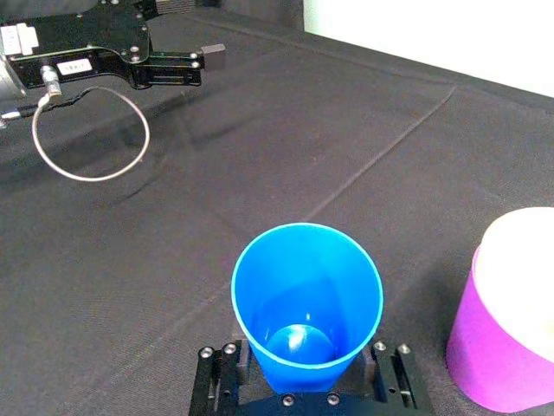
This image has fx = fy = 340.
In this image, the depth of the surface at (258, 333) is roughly seven inches.
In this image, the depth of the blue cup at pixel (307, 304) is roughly seven inches.
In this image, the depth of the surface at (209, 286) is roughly nine inches.
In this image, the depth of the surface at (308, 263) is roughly seven inches.
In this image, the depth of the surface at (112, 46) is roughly ten inches.
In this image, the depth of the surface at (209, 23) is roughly twenty-five inches.
